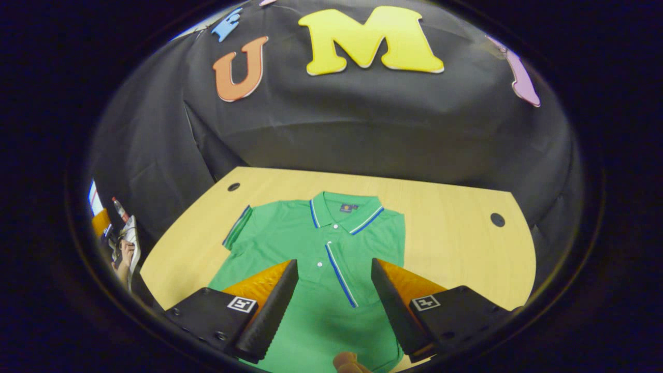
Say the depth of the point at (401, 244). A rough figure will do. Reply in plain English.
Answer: Depth: 291 mm.
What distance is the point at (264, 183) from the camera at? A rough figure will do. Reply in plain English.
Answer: About 530 mm.
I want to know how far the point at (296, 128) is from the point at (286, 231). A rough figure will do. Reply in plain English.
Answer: About 342 mm.
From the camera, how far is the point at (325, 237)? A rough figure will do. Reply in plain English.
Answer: It's 330 mm away.
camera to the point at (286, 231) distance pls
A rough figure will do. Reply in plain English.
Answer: Roughly 349 mm.
